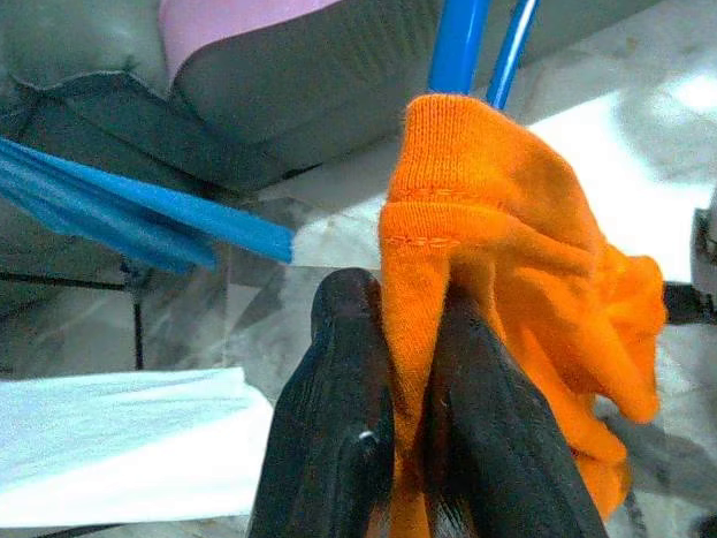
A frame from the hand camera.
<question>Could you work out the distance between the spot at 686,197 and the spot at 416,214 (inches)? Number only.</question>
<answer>34.7</answer>
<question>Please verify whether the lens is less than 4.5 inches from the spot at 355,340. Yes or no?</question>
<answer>yes</answer>
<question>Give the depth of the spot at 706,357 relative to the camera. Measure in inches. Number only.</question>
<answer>26.9</answer>
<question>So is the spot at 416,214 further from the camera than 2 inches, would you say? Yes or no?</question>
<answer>yes</answer>
